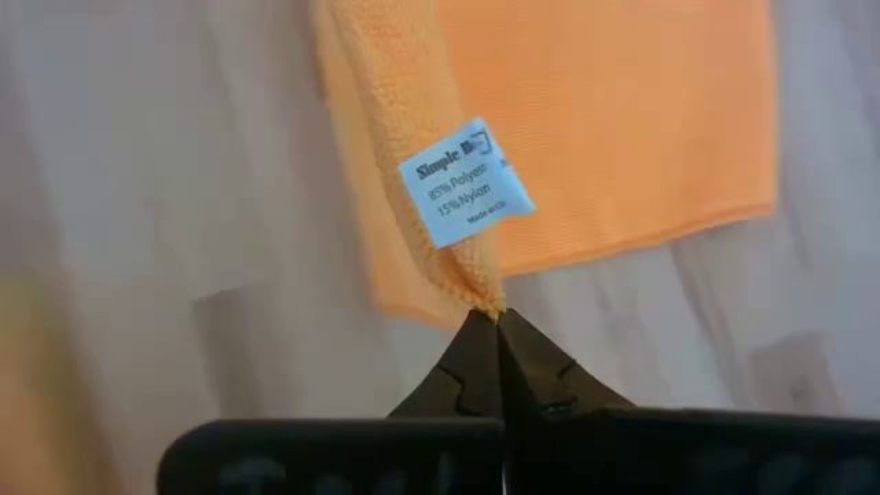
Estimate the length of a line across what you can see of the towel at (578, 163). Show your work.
True span ~ 22.7 cm
Opposite edges: (344, 163), (774, 163)
Span in the image = 774 - 344 = 430 px
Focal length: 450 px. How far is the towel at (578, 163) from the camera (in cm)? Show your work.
Distance = focal length * true span / span in the image = 450 * 22.7 / 430 = 23.8 cm
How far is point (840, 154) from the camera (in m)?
0.243
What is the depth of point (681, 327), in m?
0.233
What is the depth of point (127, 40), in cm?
22.2
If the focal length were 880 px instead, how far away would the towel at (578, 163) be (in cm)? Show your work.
Distance = focal length * true span / span in the image = 880 * 22.7 / 430 = 46.5 cm
